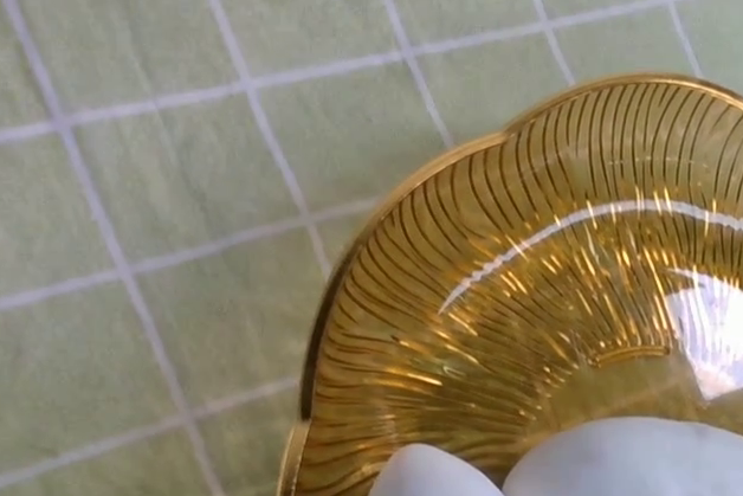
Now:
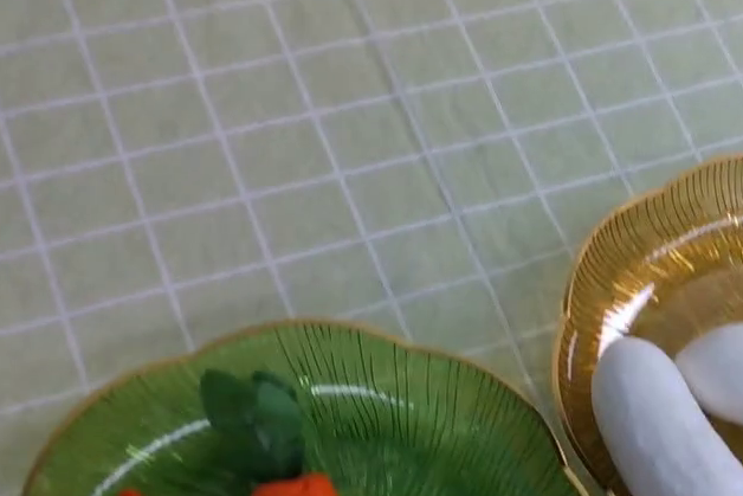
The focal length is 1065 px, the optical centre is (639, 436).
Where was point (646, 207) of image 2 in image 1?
[471, 171]
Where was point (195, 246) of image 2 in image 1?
out of view
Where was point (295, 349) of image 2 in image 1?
out of view
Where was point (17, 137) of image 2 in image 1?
out of view
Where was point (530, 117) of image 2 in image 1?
out of view
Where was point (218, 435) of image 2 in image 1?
out of view
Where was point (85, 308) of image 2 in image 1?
out of view
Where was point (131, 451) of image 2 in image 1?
out of view
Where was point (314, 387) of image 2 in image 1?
out of view
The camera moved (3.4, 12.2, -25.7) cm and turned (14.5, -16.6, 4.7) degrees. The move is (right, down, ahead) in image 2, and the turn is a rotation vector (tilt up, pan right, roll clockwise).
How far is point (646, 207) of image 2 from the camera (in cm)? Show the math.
In image 1: (471, 171)
Lens distortion: small
With the camera's turn undone = (471, 171) rotated by (-14.5, 16.6, -4.7) degrees = (774, 449)
Parallax in y = 449 - 207 = 242 px
Pixels from centre = 449 - 436 = 13 px
Depth = (focal length * move down - pixels from centre * move ahead) / parallax = (1065 * 12.2 - 13 * (-25.7)) / 242 = (12993 - (-334.1)) / 242 = 13327.1 / 242 = 55.1 cm
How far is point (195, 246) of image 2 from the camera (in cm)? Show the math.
In image 1: out of view, so can't triangulate
Depth ≈ 53.0 cm
